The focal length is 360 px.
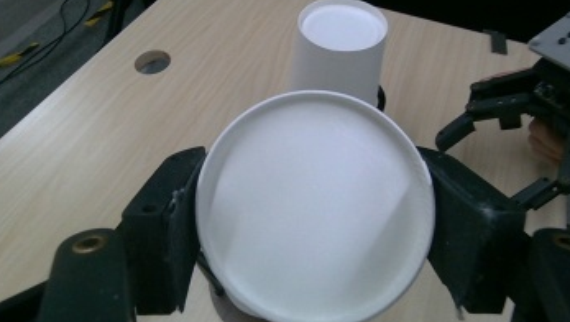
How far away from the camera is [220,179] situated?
0.283ft

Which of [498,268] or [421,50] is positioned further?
[421,50]

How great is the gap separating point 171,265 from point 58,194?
0.361m

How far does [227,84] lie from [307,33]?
0.266m

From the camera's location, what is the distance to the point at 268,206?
86 mm

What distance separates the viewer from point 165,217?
0.229 feet

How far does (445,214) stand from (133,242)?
0.223 feet

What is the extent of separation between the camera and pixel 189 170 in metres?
0.086

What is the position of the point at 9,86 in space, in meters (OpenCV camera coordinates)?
(-1.063, -0.288, 1.318)

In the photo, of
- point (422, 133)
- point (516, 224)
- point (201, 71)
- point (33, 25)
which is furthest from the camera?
point (33, 25)

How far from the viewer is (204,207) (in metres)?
0.084

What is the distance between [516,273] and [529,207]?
0.252m

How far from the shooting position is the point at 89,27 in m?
1.526

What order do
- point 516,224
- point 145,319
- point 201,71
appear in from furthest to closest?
point 201,71 → point 145,319 → point 516,224

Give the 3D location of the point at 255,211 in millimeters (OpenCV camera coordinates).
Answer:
(-7, 12, 86)

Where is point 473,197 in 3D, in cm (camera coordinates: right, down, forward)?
(3.9, 0.8, 7.5)

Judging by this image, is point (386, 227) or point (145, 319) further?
point (145, 319)

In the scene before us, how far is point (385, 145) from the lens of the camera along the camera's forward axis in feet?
0.287

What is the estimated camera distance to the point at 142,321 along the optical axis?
0.301m

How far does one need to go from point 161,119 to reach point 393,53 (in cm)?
32.2

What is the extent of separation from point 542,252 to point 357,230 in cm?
3.5

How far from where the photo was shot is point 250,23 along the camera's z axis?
0.527 m
